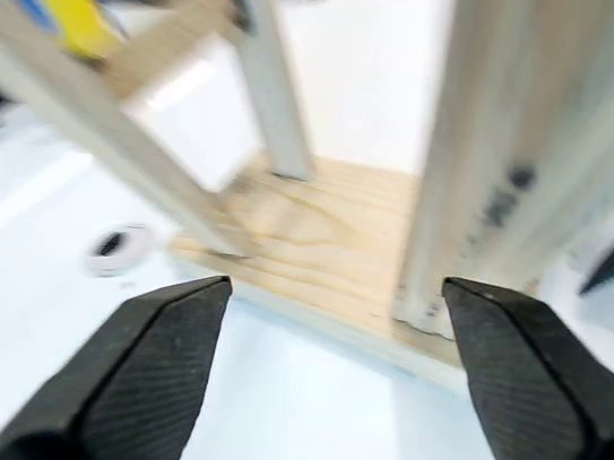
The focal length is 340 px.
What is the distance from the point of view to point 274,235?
0.235 meters

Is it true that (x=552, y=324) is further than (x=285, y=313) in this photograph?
No

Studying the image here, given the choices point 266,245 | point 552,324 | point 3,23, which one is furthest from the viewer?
point 266,245

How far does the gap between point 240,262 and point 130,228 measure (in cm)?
13.9

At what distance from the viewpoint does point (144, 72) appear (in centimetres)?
16.0

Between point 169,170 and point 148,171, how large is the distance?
0.034ft

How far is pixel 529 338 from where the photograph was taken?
0.058 metres

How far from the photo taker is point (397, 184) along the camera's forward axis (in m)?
0.248

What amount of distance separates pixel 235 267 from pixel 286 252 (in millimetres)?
34

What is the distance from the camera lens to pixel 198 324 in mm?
82

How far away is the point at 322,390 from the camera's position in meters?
0.178

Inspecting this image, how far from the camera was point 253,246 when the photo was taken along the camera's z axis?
0.226 metres

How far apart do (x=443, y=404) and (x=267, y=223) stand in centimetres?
15.8

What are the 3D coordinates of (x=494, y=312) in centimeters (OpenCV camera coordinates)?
(4.0, 1.8, 6.9)

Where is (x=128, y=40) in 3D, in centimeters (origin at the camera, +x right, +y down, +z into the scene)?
(-7.3, -7.7, 15.5)

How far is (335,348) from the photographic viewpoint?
194 millimetres

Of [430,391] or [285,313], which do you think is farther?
[285,313]

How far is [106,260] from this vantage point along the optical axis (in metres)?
0.287

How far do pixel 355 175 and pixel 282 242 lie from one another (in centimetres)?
8.1

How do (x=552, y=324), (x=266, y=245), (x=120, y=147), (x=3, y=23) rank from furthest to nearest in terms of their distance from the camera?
1. (x=266, y=245)
2. (x=120, y=147)
3. (x=3, y=23)
4. (x=552, y=324)

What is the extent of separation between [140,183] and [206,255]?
83 mm

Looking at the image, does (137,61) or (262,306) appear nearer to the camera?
(137,61)

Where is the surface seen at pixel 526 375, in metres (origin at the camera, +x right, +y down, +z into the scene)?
(0.039, 0.026, 0.056)
